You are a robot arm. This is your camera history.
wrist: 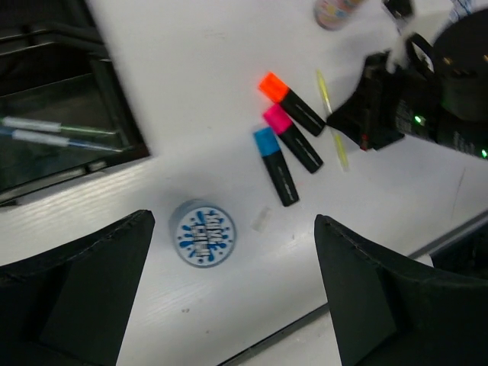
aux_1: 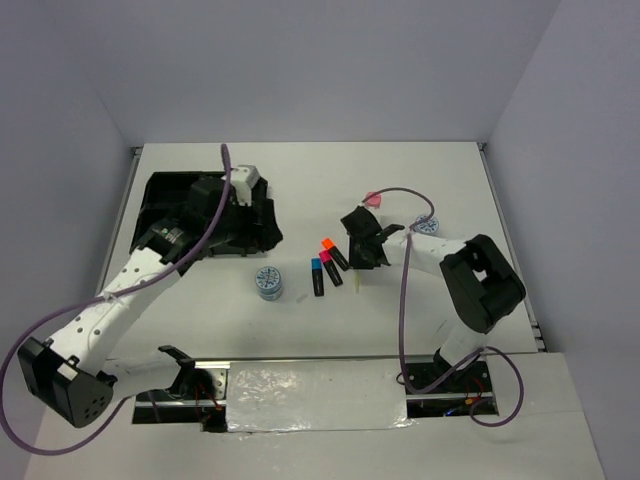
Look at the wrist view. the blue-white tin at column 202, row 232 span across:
6 centimetres
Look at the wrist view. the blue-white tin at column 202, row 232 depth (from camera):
29 centimetres
